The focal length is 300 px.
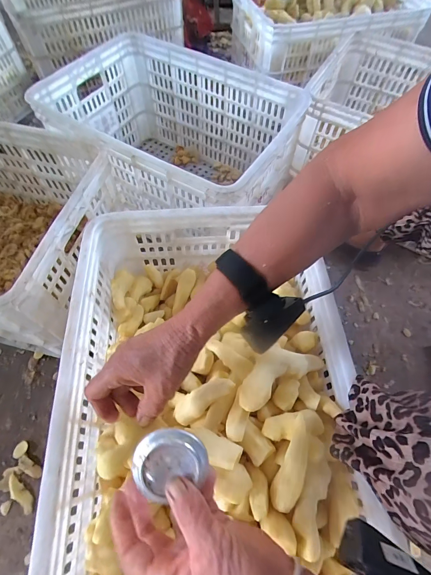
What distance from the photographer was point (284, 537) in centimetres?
31.8

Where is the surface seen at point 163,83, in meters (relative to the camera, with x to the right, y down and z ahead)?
(-0.145, -0.562, 0.832)

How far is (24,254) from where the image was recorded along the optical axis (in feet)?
2.277

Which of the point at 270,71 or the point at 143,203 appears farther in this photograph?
the point at 270,71

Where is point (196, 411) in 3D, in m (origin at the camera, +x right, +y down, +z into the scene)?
(-0.024, 0.155, 0.377)

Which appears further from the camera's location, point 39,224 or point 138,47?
point 138,47

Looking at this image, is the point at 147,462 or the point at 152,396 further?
the point at 152,396

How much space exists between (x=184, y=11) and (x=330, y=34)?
0.588m

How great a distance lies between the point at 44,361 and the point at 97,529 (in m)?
0.400

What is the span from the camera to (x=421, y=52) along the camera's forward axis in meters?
0.779

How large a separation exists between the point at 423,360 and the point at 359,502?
0.444m

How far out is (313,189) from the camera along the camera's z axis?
27.7 centimetres

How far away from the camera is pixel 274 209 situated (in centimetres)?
29.6

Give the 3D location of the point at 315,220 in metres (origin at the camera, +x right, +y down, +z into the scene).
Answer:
(0.094, -0.063, 0.284)

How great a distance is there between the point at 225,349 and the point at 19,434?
0.471 meters

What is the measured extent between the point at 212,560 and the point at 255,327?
18.1 centimetres

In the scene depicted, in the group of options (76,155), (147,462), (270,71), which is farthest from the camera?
(270,71)

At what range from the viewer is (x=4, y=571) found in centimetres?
49.0

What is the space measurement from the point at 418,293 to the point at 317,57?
2.668ft

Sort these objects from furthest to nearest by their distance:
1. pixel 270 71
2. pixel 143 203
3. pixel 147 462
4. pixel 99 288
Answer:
pixel 270 71 > pixel 143 203 > pixel 99 288 > pixel 147 462

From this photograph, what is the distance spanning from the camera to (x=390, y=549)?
22.2 centimetres

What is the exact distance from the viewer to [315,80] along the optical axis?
0.709 m

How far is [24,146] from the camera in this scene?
0.610 metres
